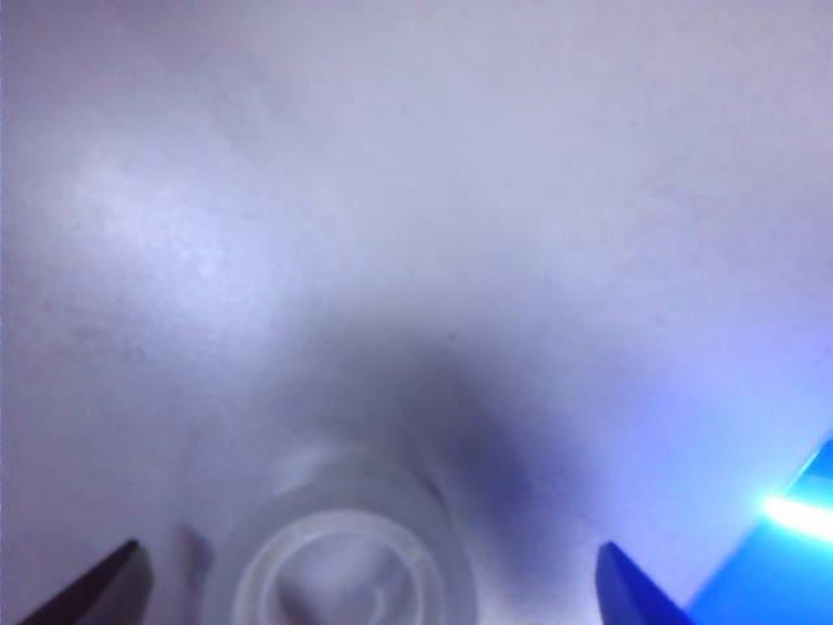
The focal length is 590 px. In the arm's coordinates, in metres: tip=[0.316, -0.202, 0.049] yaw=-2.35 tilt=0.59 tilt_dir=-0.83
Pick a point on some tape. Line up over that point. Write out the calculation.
Tape: at (341, 569)
Where the gripper would land: (377, 513)
Error right in the picture ≈ -0.007 m
Error up in the picture ≈ -0.011 m
Picture right, in the arm's axes = (cos(yaw), sin(yaw)) = (cos(-2.35), sin(-2.35)) = (-0.703, -0.711)
Picture up, in the arm's axes = (-sin(yaw), cos(yaw)) = (0.711, -0.703)
Move = error right · picture right + error up · picture up = -0.007 · (-0.703, -0.711) + (-0.011) · (0.711, -0.703) = (-0.003, 0.013) m
Target = tip + move = (0.316, -0.202) + (-0.003, 0.013) = (0.313, -0.189) m
Distance to move = √((-0.003)² + 0.013²) = 0.013 m
Lined up before moving (within 0.02 m)? 0.013 < 0.02, so yes
